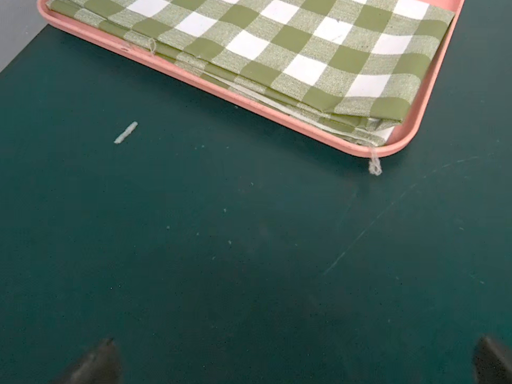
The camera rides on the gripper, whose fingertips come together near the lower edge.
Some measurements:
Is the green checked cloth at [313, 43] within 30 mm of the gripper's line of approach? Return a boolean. false
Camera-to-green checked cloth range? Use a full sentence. The distance from the camera to the green checked cloth is 258 mm.
